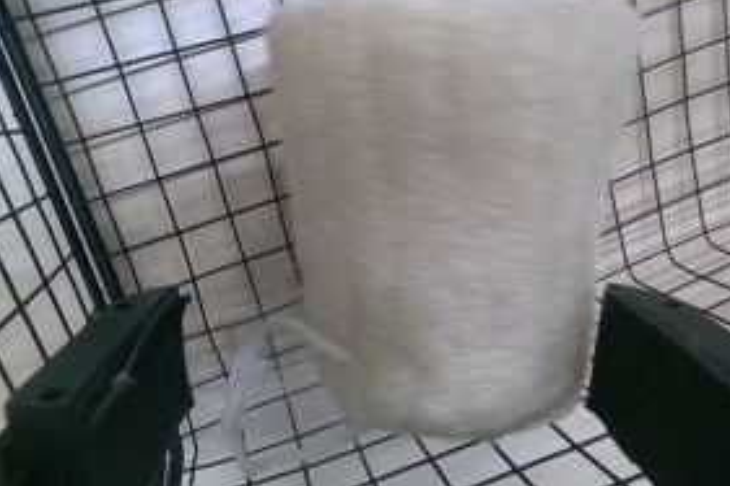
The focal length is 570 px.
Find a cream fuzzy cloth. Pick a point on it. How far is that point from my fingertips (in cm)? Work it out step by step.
Where the fingertips would meet: pixel (383, 321), depth ≈ 11.4 cm
Cream fuzzy cloth: pixel (450, 81), depth ≈ 7.6 cm
Forward = object depth - fingertip depth = 7.6 - 11.4 = -3.8 cm
Right of the fingertips ≈ 0.6 cm
Down from the fingertips ≈ -3.5 cm
Distance = sqrt(forward^2 + right^2 + down^2) = sqrt((-3.8)^2 + 0.6^2 + (-3.5)^2) = 5.2 cm
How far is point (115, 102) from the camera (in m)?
0.128
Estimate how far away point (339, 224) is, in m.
0.090
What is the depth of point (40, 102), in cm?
12.3
